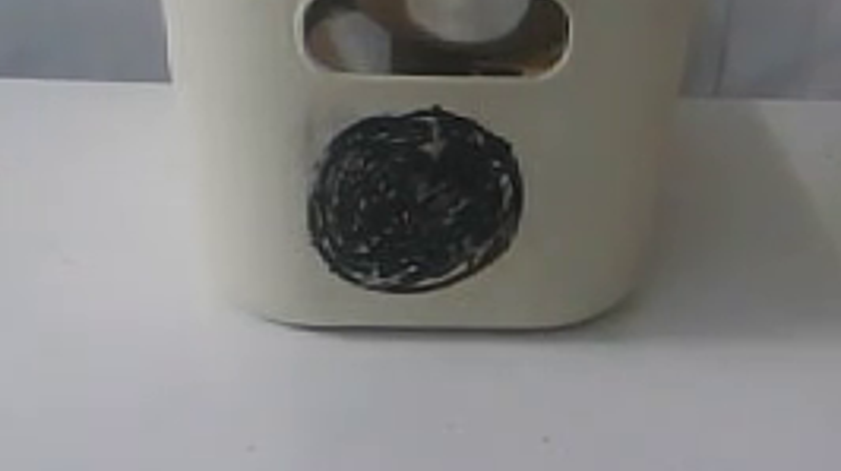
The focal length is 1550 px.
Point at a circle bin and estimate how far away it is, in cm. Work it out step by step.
Location: (384, 194)
Opposite edges: (172, 52), (687, 52)
Apparent size = 687 - 172 = 515 px
Real size ~ 15.7 cm
Distance = focal length * real size / apparent size = 1550 * 15.7 / 515 = 47.3 cm
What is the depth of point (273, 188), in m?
0.483
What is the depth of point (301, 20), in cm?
44.7
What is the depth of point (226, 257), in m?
0.512
